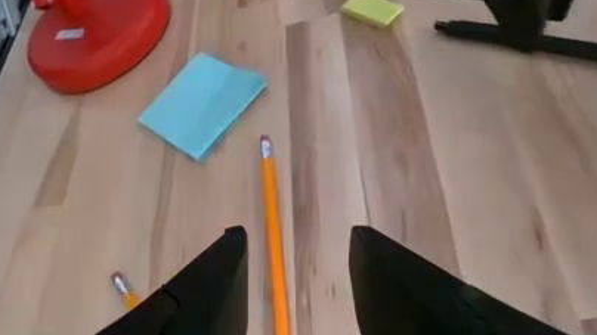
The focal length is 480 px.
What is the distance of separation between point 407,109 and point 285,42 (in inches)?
4.72

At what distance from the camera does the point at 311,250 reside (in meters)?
0.279

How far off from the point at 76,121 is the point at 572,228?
1.205ft

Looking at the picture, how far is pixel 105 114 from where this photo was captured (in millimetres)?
394

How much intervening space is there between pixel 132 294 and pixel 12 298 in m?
0.100

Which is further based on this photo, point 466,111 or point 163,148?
point 163,148

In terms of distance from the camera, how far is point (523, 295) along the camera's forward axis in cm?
23.7

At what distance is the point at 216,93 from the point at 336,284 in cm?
17.6

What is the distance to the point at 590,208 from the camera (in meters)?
0.250

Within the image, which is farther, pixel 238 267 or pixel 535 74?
pixel 535 74

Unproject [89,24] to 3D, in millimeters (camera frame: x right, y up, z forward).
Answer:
(-194, 133, 427)

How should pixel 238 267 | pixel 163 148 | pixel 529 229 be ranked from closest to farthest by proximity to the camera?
pixel 238 267 → pixel 529 229 → pixel 163 148

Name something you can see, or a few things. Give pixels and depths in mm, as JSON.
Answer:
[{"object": "orange pencil", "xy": [278, 285], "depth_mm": 268}]

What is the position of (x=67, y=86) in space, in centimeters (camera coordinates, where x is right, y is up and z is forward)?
(-20.7, 7.3, 41.1)

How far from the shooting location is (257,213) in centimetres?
30.2

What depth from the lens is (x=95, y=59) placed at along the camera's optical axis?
15.80 inches

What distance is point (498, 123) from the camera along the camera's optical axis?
28.9cm

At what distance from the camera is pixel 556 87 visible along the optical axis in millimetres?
291
